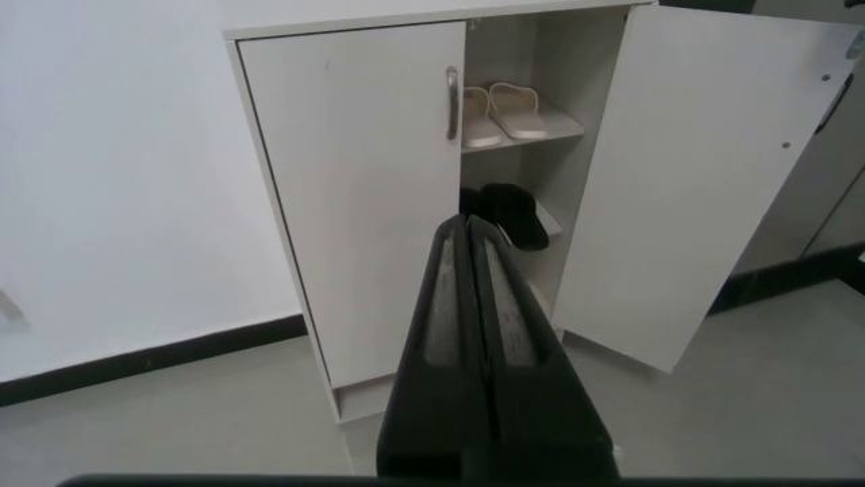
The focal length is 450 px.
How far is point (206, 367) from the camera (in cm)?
94.7
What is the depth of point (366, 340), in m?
0.700
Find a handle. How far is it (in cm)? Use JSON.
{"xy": [452, 69], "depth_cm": 47.1}
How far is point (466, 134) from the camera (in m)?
0.615
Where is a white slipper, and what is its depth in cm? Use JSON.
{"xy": [515, 115], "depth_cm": 66.1}
